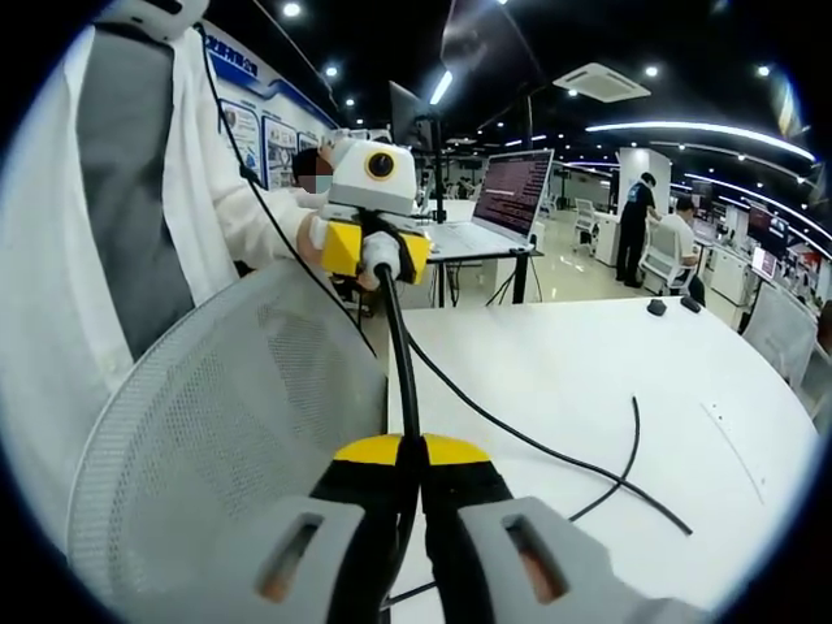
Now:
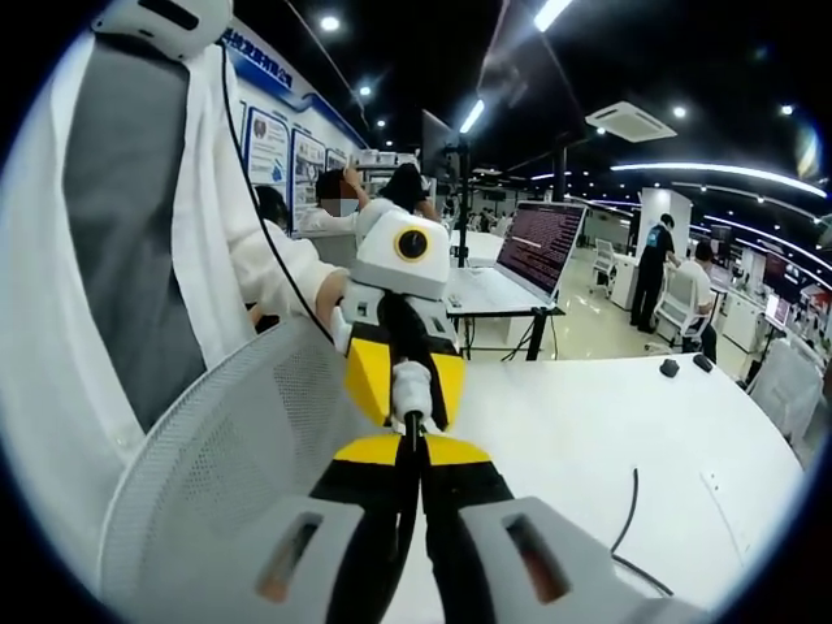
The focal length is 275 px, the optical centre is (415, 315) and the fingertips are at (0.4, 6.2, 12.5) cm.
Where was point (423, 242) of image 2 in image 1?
[390, 163]
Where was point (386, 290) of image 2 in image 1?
[360, 208]
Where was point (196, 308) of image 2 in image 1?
[185, 251]
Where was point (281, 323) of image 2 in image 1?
[265, 268]
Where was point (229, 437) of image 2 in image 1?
[214, 368]
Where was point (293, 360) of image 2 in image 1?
[276, 300]
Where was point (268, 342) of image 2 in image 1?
[252, 283]
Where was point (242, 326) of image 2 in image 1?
[227, 271]
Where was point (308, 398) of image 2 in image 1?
[293, 338]
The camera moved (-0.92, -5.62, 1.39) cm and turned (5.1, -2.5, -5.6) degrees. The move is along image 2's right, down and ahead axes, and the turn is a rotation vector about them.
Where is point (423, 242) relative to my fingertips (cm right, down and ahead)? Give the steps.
In image 1: (390, 163)
Lens distortion: too large to triangulate
Depth by eye ≈ 21.3 cm
Right of the camera = (x - centre x) · depth / focal length = (423 - 415) · 21.3 / 275 = 0.6 cm
Down from the camera = (y - centre y) · depth / focal length = (242 - 315) · 21.3 / 275 = -5.7 cm
From the fingertips = (right, down, depth) - fingertips = (0.6, -5.7, 21.3) - (0.4, 6.2, 12.5) = (0.2, -11.9, 8.8) cm
Between the fingers? no
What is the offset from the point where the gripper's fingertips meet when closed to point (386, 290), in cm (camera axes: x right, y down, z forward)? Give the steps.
In image 1: (360, 208)
Lens distortion: too large to triangulate
Depth by eye ≈ 22.1 cm
Right of the camera = (x - centre x) · depth / focal length = (386 - 415) · 22.1 / 275 = -2.3 cm
Down from the camera = (y - centre y) · depth / focal length = (290 - 315) · 22.1 / 275 = -2.0 cm
From the fingertips = (right, down, depth) - fingertips = (-2.3, -2.0, 22.1) - (0.4, 6.2, 12.5) = (-2.7, -8.2, 9.6) cm
Between the fingers? no
